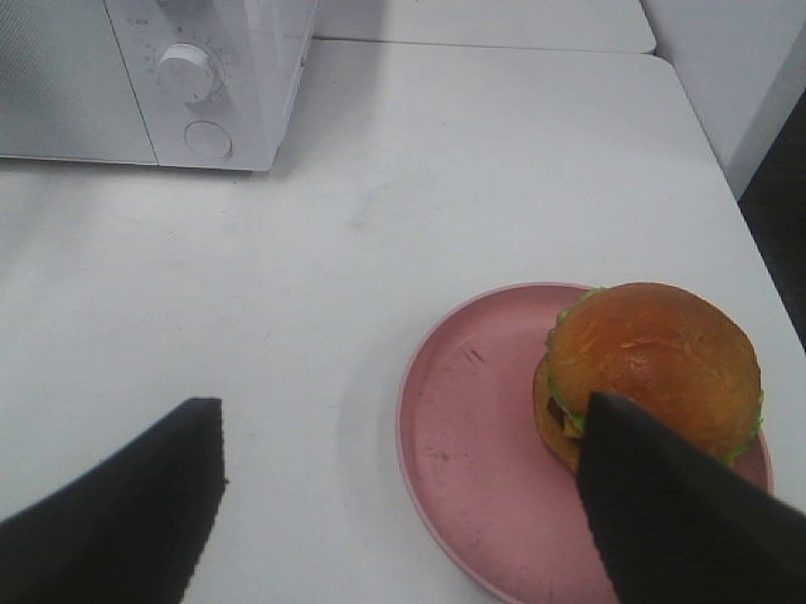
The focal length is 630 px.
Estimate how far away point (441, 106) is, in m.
0.613
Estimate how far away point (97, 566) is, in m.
0.073
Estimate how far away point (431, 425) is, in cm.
37.4
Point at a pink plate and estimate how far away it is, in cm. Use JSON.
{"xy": [467, 428], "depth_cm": 37.5}
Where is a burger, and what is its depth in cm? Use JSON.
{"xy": [649, 373], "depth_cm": 28.2}
